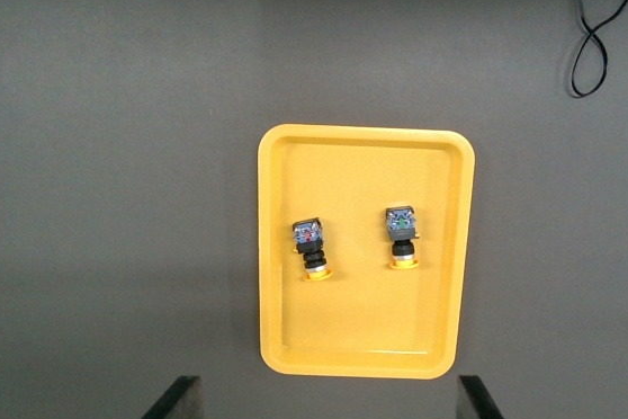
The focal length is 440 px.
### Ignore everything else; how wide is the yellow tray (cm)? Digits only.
26.4

